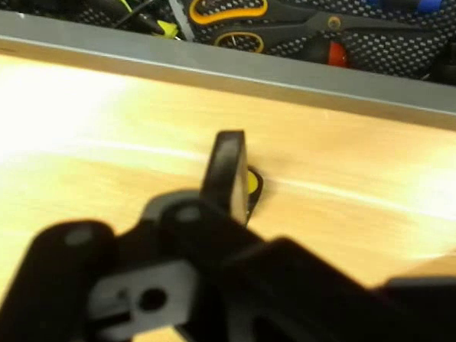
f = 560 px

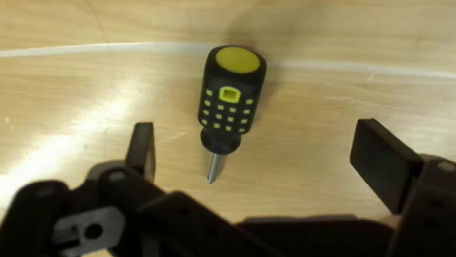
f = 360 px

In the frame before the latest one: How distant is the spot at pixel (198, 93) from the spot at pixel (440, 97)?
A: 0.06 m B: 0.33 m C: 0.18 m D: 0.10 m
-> C: 0.18 m
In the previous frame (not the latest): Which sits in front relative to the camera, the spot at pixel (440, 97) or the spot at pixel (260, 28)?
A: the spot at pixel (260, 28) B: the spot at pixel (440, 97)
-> B: the spot at pixel (440, 97)
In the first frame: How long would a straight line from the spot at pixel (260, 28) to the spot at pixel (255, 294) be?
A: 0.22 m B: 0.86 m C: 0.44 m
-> C: 0.44 m
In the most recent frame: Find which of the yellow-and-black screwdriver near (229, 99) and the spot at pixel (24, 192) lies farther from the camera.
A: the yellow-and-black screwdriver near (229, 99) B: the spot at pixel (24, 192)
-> A: the yellow-and-black screwdriver near (229, 99)
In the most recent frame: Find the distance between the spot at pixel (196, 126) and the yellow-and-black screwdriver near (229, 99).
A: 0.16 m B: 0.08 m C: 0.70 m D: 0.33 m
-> B: 0.08 m
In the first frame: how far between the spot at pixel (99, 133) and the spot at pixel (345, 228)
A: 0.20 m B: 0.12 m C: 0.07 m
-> A: 0.20 m
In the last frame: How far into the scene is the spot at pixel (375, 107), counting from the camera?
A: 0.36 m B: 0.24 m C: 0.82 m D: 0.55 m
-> B: 0.24 m
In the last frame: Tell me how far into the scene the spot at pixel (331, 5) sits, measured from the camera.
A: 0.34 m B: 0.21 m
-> B: 0.21 m
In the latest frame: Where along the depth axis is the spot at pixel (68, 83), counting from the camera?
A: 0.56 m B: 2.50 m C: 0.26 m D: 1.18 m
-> C: 0.26 m
